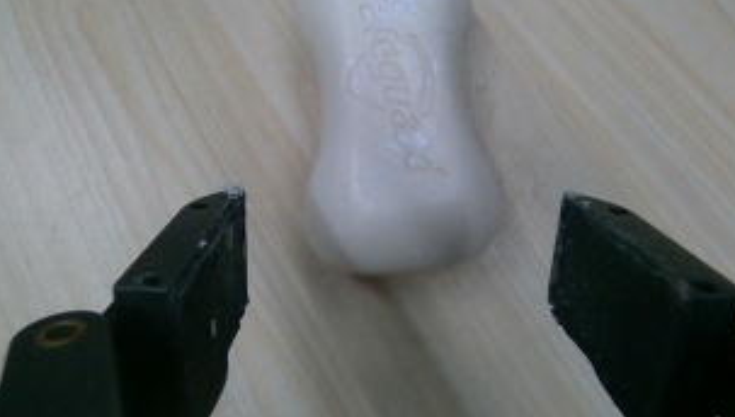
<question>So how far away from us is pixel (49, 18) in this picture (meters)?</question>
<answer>0.168 m.</answer>
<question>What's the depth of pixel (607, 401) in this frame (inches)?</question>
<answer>5.9 in.</answer>
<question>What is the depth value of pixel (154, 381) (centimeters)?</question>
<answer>6.9 cm.</answer>
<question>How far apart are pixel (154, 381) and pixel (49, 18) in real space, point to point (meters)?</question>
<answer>0.153 m.</answer>
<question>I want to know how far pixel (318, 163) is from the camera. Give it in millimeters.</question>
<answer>138 mm.</answer>
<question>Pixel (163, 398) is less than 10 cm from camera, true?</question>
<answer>Yep.</answer>
